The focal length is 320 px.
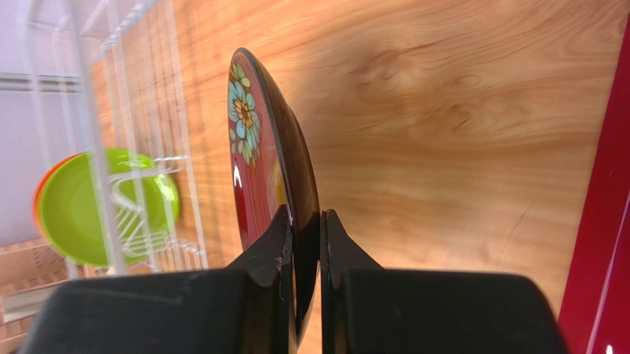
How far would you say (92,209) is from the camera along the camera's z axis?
15.41 inches

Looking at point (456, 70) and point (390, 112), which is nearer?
point (456, 70)

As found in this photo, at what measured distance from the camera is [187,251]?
1.482 feet

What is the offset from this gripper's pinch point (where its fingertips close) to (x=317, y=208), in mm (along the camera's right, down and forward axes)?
(3, -4, -18)

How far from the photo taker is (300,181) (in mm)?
121

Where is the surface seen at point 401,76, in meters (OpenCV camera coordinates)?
(0.054, -0.059, 0.188)

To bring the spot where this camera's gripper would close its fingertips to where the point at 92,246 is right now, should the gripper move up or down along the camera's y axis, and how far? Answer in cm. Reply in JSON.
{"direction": "down", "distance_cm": 7.0}

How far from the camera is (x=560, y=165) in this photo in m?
0.142

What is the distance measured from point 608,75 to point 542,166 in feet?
0.141

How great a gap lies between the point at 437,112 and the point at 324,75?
8.9cm

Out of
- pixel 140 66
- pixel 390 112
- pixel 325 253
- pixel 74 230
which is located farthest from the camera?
pixel 140 66

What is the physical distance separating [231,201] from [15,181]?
648 mm

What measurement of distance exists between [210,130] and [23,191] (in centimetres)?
62.7

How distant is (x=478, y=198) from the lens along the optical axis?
0.169 meters

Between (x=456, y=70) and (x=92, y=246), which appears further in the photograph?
(x=92, y=246)

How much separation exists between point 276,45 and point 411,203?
0.166 metres

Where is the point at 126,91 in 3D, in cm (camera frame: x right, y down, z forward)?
(-30.8, -14.1, 52.7)

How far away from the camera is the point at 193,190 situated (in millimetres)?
408

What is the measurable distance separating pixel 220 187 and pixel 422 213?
23.7 cm

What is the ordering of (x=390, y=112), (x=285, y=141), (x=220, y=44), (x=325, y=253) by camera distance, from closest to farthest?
(x=325, y=253), (x=285, y=141), (x=390, y=112), (x=220, y=44)

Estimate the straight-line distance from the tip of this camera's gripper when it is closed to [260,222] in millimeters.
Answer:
41

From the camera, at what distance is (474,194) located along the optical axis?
0.558ft

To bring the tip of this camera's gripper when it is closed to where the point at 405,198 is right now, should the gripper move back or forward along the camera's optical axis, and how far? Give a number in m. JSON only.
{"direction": "forward", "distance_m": 0.050}

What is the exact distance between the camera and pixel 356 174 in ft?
0.732

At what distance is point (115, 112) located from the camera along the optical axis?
0.587 metres

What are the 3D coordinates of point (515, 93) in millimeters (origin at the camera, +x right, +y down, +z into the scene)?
(97, -39, 150)
